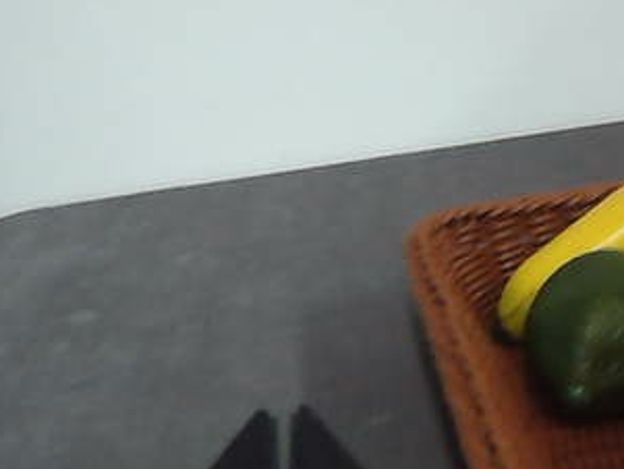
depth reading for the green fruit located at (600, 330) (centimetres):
36.7
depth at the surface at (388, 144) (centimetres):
74.8
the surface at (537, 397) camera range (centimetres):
40.0
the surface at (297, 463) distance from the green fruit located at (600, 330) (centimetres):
28.2
